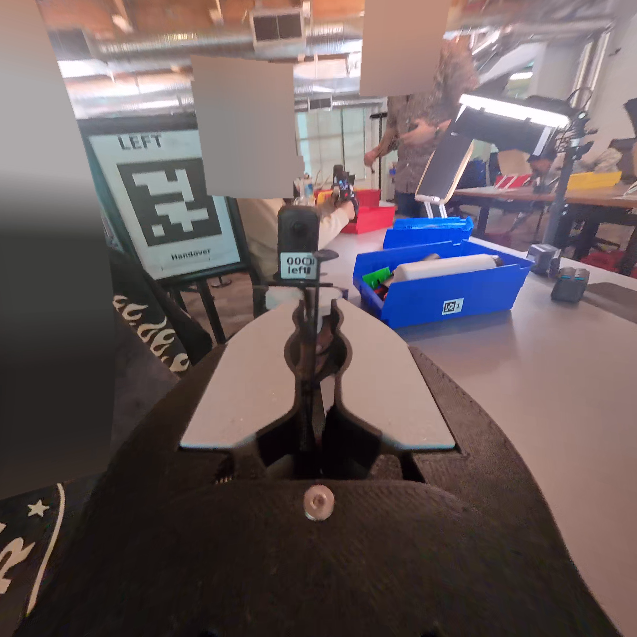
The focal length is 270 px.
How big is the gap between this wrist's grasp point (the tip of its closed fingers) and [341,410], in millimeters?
80

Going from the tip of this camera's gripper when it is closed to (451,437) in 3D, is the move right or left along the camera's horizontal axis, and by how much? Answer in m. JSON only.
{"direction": "right", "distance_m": 0.033}

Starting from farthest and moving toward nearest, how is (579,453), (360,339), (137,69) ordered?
1. (137,69)
2. (579,453)
3. (360,339)

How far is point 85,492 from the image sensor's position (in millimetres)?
194

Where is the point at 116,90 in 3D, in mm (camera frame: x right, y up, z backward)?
(-3296, 3713, -4356)

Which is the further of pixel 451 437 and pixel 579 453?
pixel 579 453

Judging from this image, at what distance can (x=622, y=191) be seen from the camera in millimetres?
1743

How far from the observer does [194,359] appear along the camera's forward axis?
0.384 meters

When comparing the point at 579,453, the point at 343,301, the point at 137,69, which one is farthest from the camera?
the point at 137,69

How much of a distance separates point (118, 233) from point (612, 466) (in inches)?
31.33

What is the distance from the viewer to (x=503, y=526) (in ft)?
0.165

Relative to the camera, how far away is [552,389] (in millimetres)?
357

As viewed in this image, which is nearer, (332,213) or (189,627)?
(189,627)

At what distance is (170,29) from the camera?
342.7cm

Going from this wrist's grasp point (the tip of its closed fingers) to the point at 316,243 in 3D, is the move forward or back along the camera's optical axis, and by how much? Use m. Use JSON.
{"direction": "forward", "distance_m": 0.152}

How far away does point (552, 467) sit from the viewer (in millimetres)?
269

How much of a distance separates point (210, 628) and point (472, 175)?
480.0cm

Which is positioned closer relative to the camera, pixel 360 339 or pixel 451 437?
pixel 451 437

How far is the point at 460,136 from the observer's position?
3.697ft

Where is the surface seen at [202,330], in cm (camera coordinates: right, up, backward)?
(-17.4, -1.8, -40.2)

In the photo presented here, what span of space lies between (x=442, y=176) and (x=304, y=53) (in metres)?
4.042

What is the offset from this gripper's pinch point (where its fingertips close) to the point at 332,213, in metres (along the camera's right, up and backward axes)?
(0.053, 0.375, -0.834)

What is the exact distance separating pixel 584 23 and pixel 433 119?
467.6 cm

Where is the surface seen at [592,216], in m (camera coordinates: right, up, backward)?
(1.851, 0.686, -1.804)

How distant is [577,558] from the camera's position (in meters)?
0.208

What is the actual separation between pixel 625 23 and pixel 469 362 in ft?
21.541

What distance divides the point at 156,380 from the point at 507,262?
65.2cm
